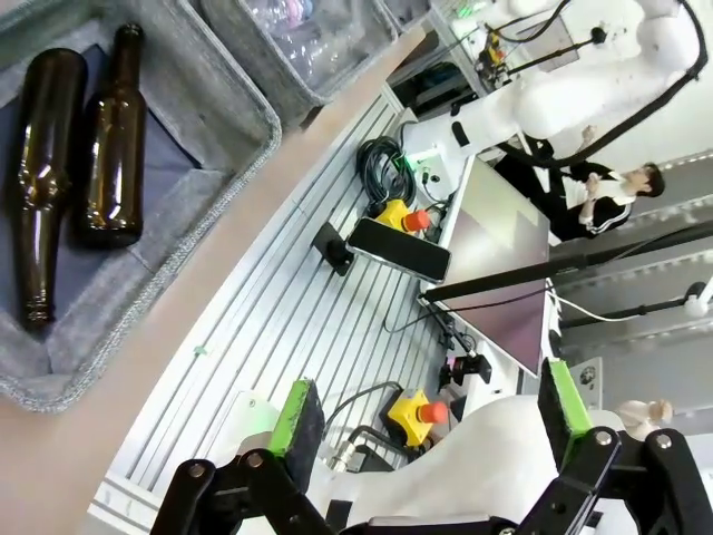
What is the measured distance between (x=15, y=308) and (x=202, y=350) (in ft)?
0.928

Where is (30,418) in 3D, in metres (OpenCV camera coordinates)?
(-0.227, 0.101, 0.202)

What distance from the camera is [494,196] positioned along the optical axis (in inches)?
42.96

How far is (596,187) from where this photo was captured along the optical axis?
2133mm

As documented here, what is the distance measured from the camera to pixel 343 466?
0.547m

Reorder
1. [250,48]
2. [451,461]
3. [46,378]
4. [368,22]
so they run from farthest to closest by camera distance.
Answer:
[368,22], [250,48], [451,461], [46,378]

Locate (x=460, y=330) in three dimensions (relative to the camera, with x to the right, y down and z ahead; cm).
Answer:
(21.7, 11.9, 82.0)

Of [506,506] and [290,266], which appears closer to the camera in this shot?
[506,506]

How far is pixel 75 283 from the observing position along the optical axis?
0.246m

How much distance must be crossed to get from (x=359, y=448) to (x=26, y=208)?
0.546 m

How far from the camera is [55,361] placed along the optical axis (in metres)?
0.217

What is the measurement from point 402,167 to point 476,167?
0.348 m

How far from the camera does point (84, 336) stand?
241 millimetres

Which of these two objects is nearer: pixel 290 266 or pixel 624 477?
pixel 624 477

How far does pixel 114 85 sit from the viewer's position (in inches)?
9.86

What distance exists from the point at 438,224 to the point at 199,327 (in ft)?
2.143

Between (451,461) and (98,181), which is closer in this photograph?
(98,181)

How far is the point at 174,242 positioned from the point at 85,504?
0.736 ft

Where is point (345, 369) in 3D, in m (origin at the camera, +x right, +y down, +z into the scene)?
(-0.017, 0.156, 0.646)

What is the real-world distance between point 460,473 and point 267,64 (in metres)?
0.388

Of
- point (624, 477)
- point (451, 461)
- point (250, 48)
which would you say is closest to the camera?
point (624, 477)

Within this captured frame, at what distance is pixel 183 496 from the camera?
8.0 centimetres

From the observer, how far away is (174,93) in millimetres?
314
